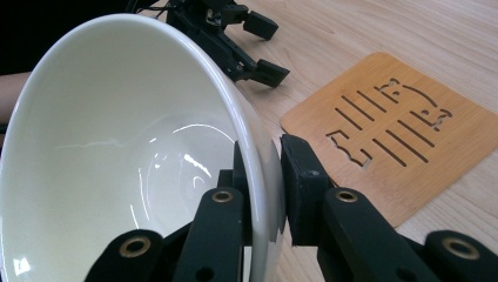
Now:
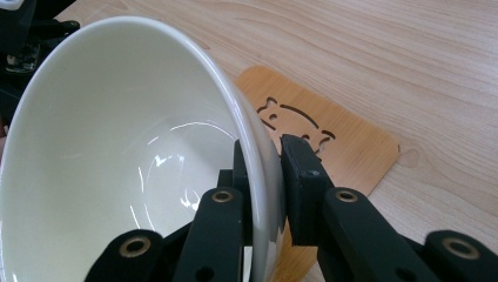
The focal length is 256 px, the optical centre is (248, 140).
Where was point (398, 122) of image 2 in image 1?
out of view
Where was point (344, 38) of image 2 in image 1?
[463, 41]
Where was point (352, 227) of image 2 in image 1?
on the gripper
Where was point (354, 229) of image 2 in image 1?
on the gripper
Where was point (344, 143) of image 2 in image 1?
[461, 120]
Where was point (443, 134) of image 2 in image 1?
out of view
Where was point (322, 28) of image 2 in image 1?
[441, 30]
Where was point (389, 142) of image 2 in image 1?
out of view
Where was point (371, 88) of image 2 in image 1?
[487, 84]
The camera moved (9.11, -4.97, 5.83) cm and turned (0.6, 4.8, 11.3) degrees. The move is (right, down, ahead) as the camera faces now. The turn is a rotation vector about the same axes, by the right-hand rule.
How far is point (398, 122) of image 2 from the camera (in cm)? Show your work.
Match in image 1: out of view, so can't triangulate
Depth by eye ≈ 17.3 cm
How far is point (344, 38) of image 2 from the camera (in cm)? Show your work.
Match in image 1: (463, 41)
Lens distortion: small
Without the rotation = (463, 41) rotated by (-0.6, -4.8, -11.3) degrees = (407, 14)
Shift in x = 407 - 344 = 63 px
Pixels from centre = 407 - 248 = 159 px
Depth = (focal length * move right - pixels from centre * move ahead) / shift = (256 * 9.11 - 159 * 5.83) / 63 = (2332.16 - 926.97) / 63 = 1405.19 / 63 = 22.3 cm
